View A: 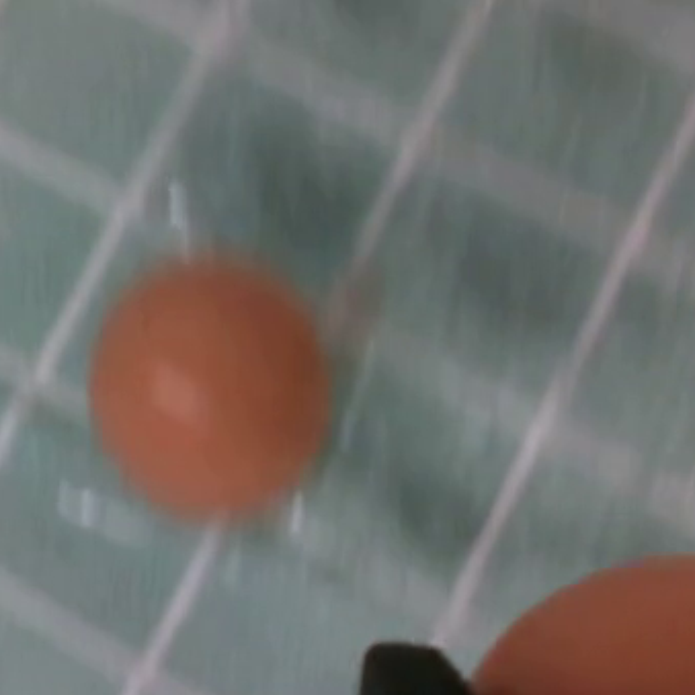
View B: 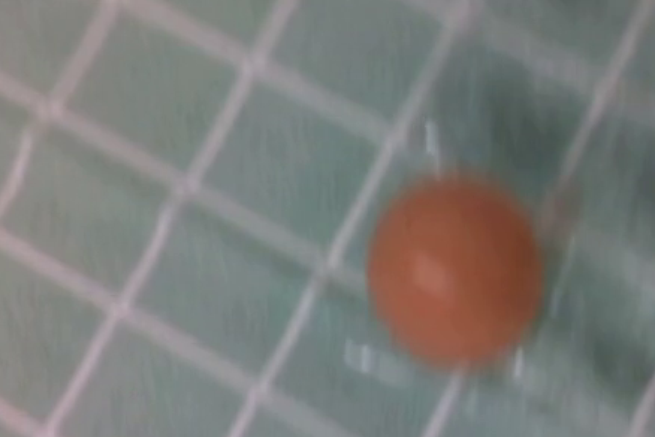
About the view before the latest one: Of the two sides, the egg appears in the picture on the left.
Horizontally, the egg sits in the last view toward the right.
